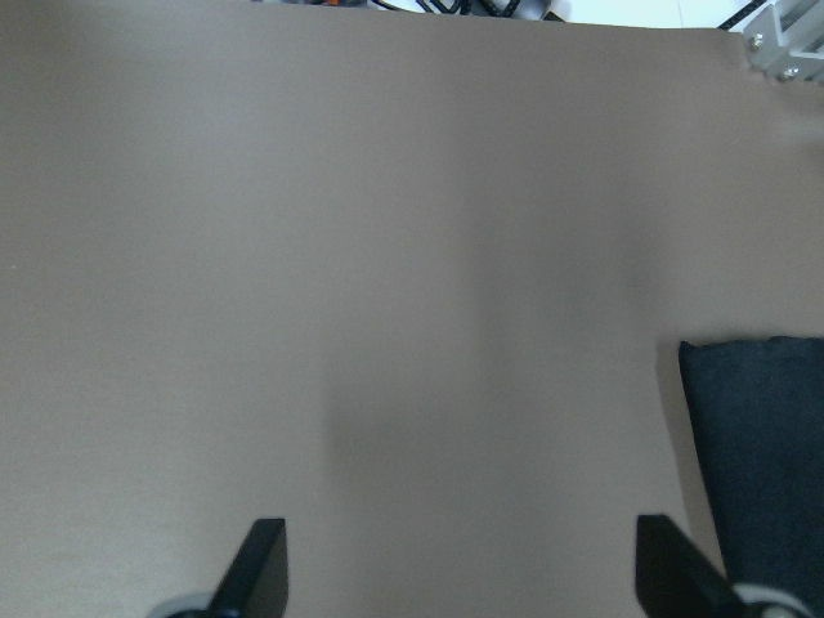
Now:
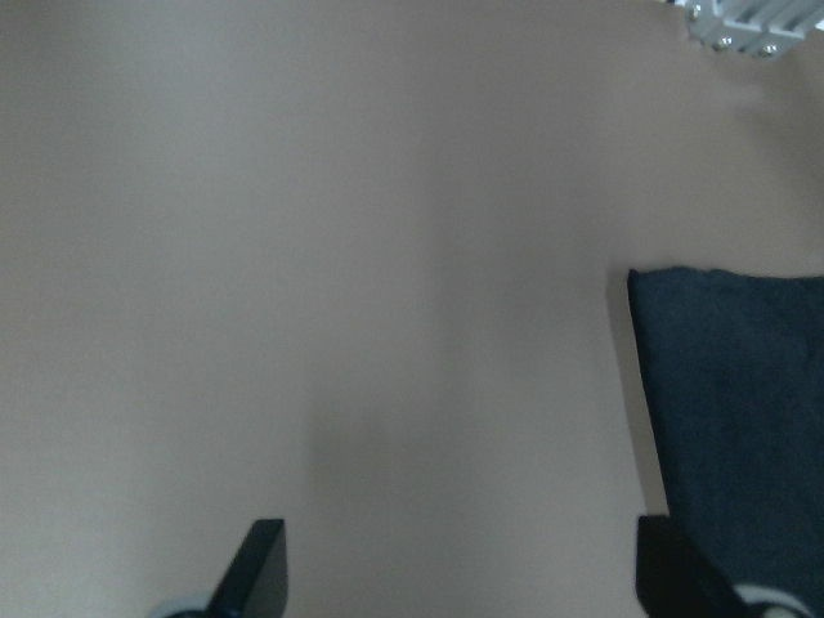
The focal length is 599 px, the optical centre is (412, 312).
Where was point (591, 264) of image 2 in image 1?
[639, 336]
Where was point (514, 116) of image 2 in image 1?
[552, 169]
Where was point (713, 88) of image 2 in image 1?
[777, 124]
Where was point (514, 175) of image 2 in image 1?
[552, 237]
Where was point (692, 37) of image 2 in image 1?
[753, 68]
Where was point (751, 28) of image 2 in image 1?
[819, 58]
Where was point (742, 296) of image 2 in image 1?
[810, 366]
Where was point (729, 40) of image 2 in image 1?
[795, 70]
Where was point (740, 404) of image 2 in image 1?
[809, 494]
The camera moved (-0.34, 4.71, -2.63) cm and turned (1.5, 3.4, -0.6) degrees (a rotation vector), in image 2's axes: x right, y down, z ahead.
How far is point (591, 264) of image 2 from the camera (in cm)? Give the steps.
Match in image 1: (639, 336)
Lens distortion: small
Corrected for the turn = (639, 336) rotated by (-1.5, -3.4, 0.6) degrees = (599, 353)
Disparity in y = 353 − 264 = 89 px
Pixels from centre = 353 − 312 = 41 px
Depth = (focal length × move down − pixels from centre × move ahead) ÷ disparity = (599 × 4.71 − 41 × (-2.63)) ÷ 89 = (2821.29 − (-107.83)) ÷ 89 = 2929.12 ÷ 89 = 32.9 cm
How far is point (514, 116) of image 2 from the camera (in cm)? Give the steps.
Match in image 1: (552, 169)
Lens distortion: small
Corrected for the turn = (552, 169) rotated by (-1.5, -3.4, 0.6) degrees = (516, 188)
Disparity in y = 188 − 116 = 72 px
Pixels from centre = 188 − 312 = -124 px
Depth = (focal length × move down − pixels from centre × move ahead) ÷ disparity = (599 × 4.71 − (-124) × (-2.63)) ÷ 72 = (2821.29 − 326.12) ÷ 72 = 2495.17 ÷ 72 = 34.7 cm
